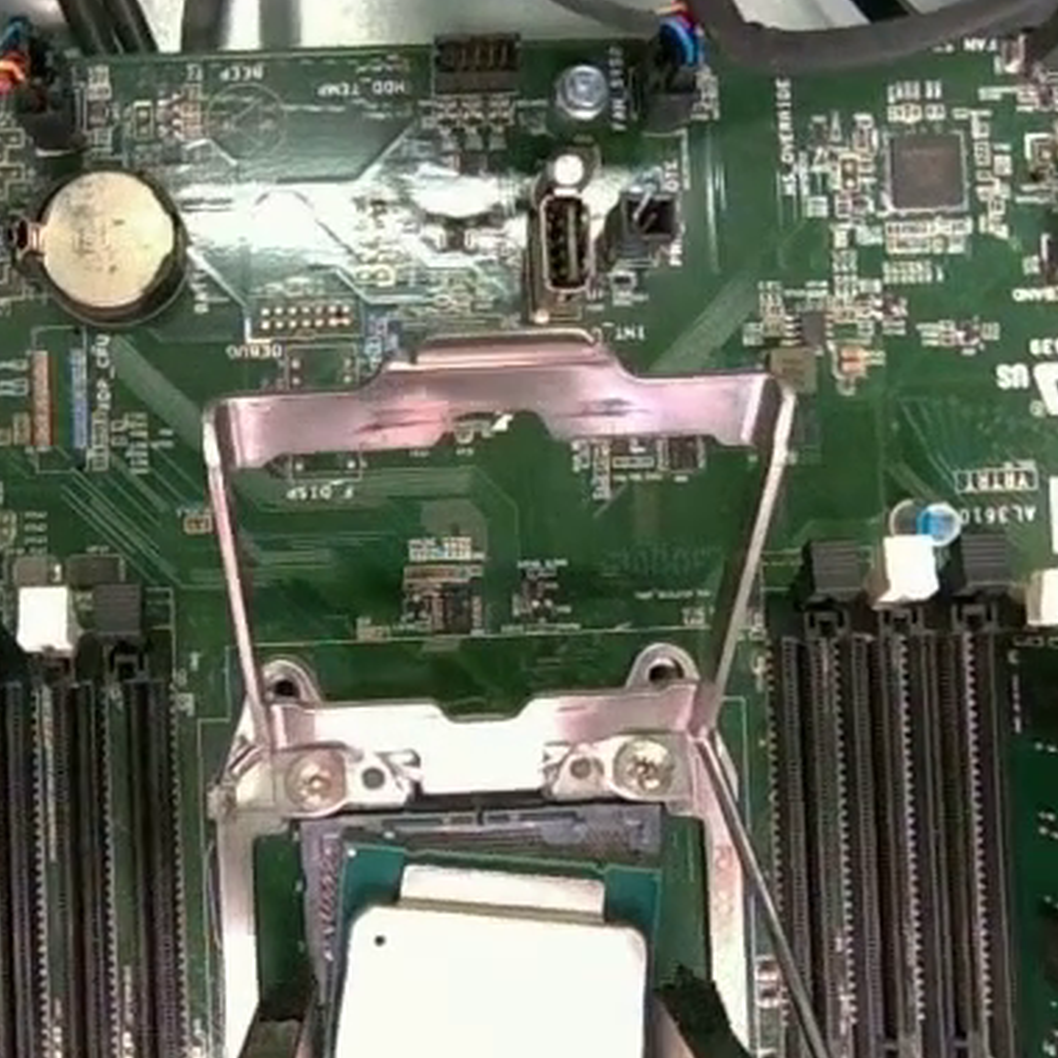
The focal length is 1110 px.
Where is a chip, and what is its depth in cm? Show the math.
Position in the image: (925, 165)
Endpoints: (889, 171), (964, 171)
Size in pixels = 964 - 889 = 75 px
Actual size ≈ 1.1 cm
Distance from the camera = focal length × actual size / size in pixels = 1110 × 1.1 / 75 = 16.3 cm
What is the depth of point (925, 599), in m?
0.153
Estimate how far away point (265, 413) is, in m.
0.113
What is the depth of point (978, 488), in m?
0.164
